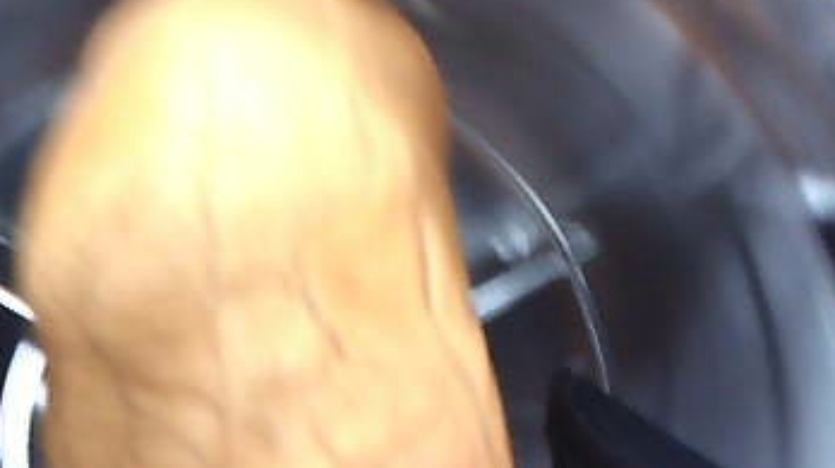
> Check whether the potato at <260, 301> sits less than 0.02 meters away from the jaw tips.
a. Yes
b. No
b
